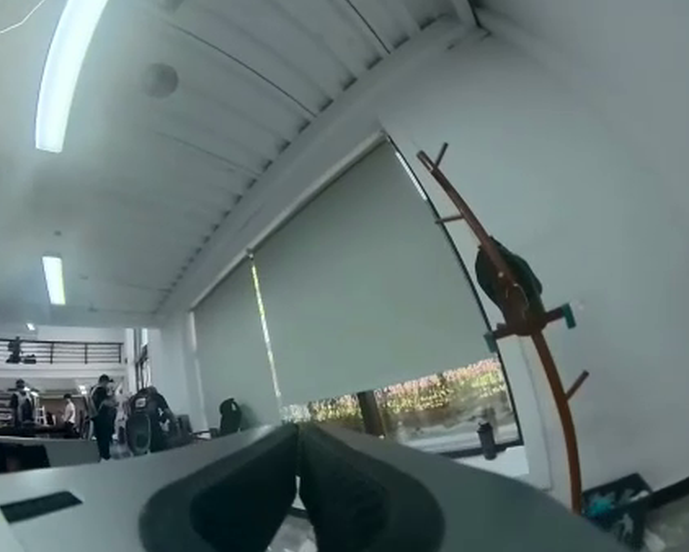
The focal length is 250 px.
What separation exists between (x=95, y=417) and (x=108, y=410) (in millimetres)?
240

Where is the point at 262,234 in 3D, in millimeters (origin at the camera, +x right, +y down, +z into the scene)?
(-794, -420, 2316)

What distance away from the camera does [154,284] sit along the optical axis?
9.362 ft

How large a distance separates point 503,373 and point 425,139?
1.372 meters

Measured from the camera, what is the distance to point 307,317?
191.9 centimetres

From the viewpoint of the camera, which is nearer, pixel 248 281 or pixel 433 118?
pixel 433 118

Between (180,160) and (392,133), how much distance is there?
1.586 m

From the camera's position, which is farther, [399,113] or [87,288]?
[87,288]

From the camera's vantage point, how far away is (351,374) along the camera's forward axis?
1607 mm

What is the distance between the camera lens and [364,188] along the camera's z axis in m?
1.810

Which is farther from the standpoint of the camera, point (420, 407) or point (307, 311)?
point (307, 311)

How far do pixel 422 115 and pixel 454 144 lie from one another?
1.057 feet

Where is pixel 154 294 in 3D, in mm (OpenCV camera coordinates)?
(-2885, 228, 3076)

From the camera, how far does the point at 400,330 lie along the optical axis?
4.875 ft

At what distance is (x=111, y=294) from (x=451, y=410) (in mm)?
4187

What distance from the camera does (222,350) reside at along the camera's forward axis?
2582mm

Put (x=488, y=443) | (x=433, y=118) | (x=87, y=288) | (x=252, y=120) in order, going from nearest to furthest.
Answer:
(x=488, y=443), (x=433, y=118), (x=252, y=120), (x=87, y=288)

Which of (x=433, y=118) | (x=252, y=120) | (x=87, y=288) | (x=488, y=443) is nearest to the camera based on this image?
(x=488, y=443)

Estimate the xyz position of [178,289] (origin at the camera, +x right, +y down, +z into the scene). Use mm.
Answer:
(-2393, 158, 3078)

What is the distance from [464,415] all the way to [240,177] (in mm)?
2490

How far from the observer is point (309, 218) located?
6.839 ft

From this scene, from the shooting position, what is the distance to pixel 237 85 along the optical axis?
134.3cm

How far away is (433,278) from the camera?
1.438 m
